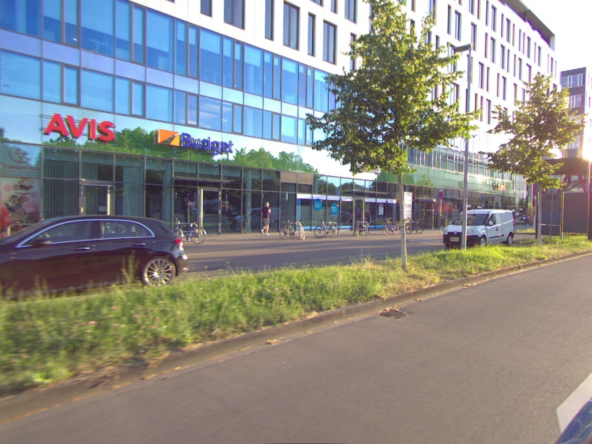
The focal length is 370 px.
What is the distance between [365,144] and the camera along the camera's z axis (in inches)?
345

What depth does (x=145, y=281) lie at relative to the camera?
23.2 feet

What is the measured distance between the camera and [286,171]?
76.0 ft

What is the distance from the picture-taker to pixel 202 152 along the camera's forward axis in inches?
774

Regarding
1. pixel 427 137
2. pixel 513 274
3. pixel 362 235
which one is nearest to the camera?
pixel 427 137

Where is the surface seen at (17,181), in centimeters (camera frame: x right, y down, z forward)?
(-1110, -156, 1496)

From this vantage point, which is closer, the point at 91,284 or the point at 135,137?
the point at 91,284

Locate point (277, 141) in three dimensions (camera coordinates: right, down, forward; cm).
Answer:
(-111, -476, 2270)

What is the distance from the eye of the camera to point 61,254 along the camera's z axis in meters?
6.20

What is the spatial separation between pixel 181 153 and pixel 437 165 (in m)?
24.6

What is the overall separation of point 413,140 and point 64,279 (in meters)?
7.45

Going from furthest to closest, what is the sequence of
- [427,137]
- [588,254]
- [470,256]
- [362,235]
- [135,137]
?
[362,235] → [135,137] → [588,254] → [470,256] → [427,137]

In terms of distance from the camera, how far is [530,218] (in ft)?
161

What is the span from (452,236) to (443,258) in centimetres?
649

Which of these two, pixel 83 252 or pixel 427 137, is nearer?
pixel 83 252

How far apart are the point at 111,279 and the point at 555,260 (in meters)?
13.6

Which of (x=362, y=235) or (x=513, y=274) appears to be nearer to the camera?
(x=513, y=274)

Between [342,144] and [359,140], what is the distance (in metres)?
0.59

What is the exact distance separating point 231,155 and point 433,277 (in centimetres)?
1512

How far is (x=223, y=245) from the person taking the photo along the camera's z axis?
15.6 m

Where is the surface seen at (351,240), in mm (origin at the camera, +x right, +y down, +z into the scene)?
(2959, 933, 19423)

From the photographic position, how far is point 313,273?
768cm

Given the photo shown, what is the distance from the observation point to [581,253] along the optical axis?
47.0ft
